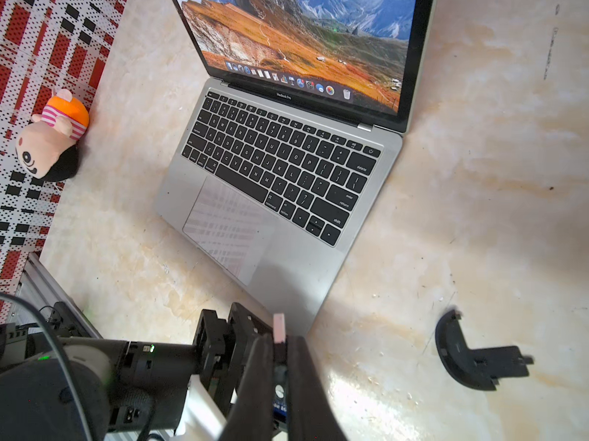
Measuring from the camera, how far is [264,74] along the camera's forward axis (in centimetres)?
29.2

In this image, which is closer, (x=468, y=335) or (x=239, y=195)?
(x=468, y=335)

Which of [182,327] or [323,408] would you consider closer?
[323,408]

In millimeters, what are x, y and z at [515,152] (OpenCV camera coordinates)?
(177, -51, 211)

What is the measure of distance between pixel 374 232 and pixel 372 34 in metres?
0.154

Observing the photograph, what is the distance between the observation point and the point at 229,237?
30.8 centimetres

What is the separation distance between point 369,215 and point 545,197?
12.6 cm

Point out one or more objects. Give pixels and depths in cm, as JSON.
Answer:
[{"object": "laptop", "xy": [299, 272], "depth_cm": 26.2}, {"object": "wireless mouse receiver", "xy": [279, 325], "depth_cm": 9.7}]

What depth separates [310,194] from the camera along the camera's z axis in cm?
27.0

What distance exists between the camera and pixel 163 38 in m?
0.450

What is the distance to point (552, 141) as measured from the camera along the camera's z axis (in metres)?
0.203

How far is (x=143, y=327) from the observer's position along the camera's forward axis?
0.356 metres

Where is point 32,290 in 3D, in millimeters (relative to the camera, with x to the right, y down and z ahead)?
(-584, 146, 510)

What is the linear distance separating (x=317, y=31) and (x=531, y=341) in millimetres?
278

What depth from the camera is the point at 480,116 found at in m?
0.224

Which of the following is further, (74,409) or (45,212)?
(45,212)

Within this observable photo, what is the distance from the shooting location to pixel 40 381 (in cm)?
10.9

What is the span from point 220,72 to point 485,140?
322 mm
